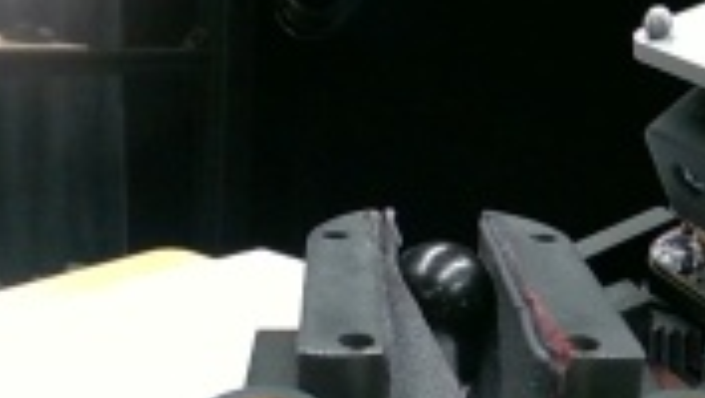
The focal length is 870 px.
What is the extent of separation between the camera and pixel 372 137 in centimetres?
154.5

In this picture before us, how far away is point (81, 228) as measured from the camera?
2.45 metres

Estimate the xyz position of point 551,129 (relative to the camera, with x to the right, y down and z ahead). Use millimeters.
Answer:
(299, -103, 1309)

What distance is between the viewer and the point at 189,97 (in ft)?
5.35

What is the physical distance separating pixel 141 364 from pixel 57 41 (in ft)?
4.27

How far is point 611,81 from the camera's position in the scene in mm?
1242

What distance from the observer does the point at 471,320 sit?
10.9 cm

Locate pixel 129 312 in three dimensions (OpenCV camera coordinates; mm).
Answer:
(-145, 74, 559)

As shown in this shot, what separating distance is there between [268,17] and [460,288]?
5.294ft

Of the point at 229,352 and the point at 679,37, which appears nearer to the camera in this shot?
the point at 679,37

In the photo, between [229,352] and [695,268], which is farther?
[229,352]

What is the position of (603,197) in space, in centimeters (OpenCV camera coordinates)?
(36.4, -0.2, 125.7)

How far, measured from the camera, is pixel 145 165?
63.77 inches

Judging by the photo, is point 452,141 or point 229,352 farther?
point 452,141

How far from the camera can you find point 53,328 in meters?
0.53

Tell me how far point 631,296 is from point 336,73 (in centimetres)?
140.8

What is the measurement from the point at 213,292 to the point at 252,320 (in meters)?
0.06

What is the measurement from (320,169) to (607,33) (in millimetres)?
594

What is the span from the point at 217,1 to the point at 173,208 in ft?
1.29

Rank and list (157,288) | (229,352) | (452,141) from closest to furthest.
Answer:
(229,352)
(157,288)
(452,141)

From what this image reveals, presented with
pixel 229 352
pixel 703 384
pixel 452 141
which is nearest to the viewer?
pixel 703 384

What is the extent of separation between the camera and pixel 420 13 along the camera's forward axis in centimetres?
146.8

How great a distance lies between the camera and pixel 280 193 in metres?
1.69
